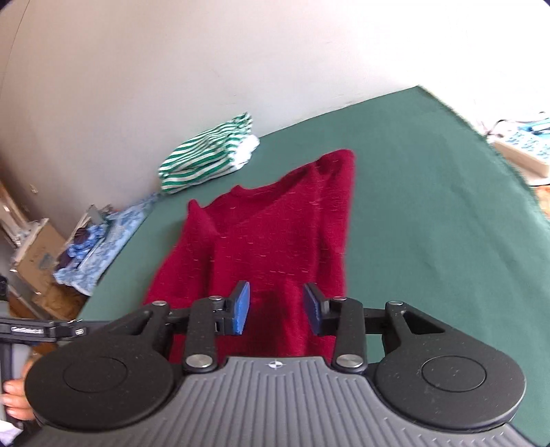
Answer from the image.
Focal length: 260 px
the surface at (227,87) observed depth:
600 millimeters
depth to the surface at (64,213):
1137 millimeters
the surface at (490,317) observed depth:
150 millimeters
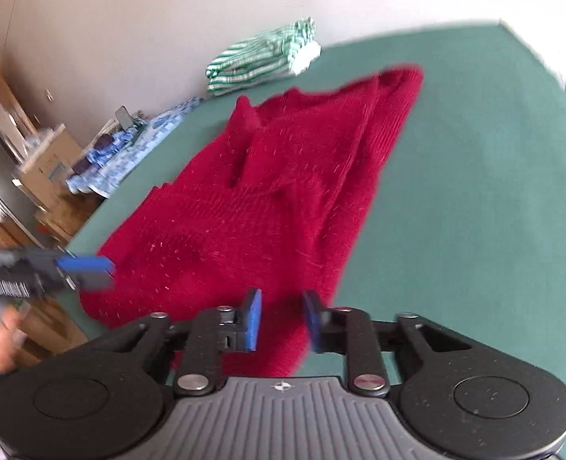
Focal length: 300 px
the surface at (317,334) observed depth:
98 millimeters
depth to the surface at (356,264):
245 millimeters
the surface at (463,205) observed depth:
236 millimeters
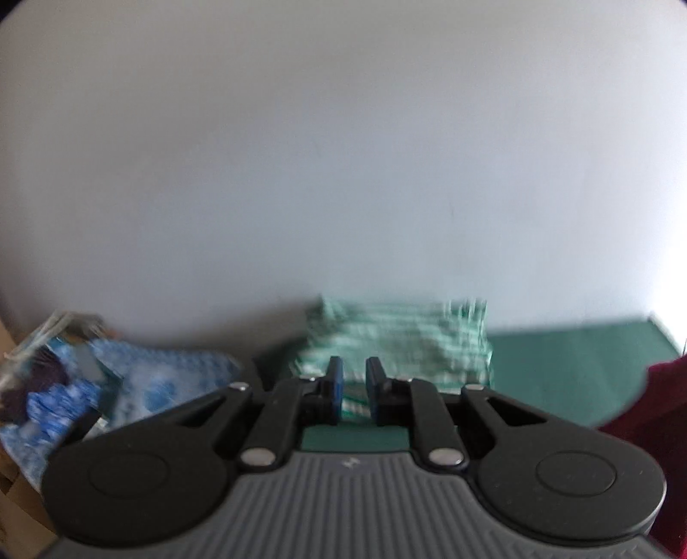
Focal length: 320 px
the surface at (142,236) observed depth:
465 millimeters
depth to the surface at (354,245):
460 millimeters
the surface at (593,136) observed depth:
318 millimeters
